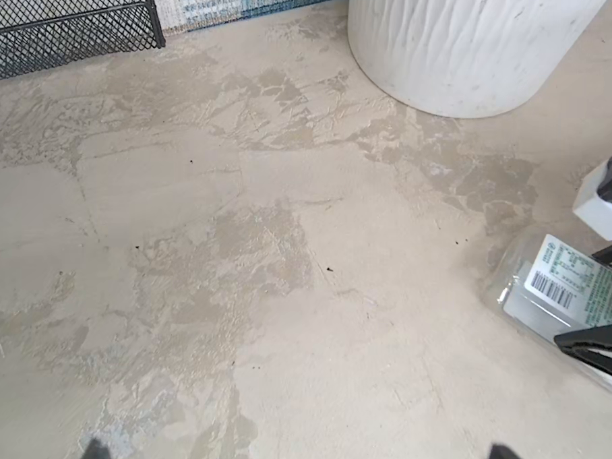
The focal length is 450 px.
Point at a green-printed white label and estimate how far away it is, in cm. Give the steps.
Location: (573, 283)
Endpoints: (575, 323), (606, 266)
Apparent span = sqrt((606 - 575)^2 + (323 - 266)^2) = 65 px
True span ≈ 4.5 cm
Depth = focal length * true span / apparent span = 450 * 4.5 / 65 = 31.2 cm
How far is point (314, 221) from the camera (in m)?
0.388
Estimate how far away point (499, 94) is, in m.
0.416
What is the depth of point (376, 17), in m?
0.408
